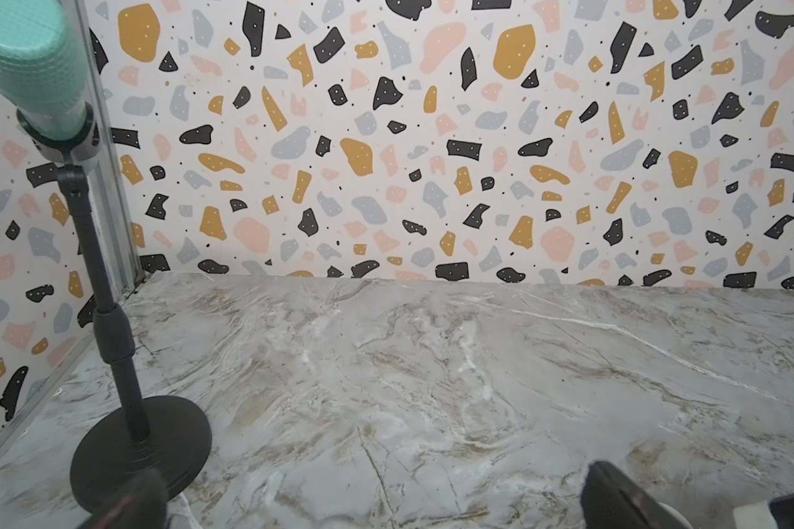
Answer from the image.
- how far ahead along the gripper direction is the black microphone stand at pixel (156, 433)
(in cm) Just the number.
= 22.1
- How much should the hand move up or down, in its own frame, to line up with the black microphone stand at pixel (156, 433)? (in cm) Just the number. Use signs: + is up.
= -22.6
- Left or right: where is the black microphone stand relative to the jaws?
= left
